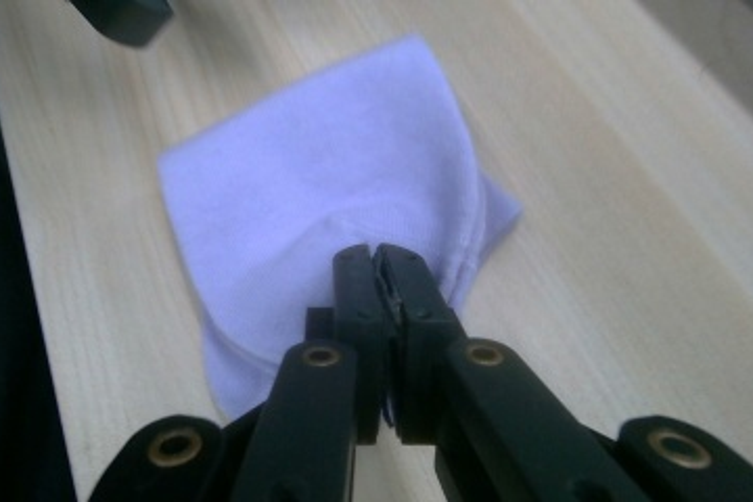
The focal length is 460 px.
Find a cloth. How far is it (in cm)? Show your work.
Location: (337, 170)
Opposite edges: (196, 284), (471, 147)
Span in the image = sqrt((471 - 196)^2 + (284 - 147)^2) = 307 px
Physical span ≈ 7.5 cm
Distance from the camera = focal length * physical span / span in the image = 460 * 7.5 / 307 = 11.2 cm
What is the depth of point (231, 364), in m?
0.117
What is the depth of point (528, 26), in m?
0.164
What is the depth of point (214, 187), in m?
0.117
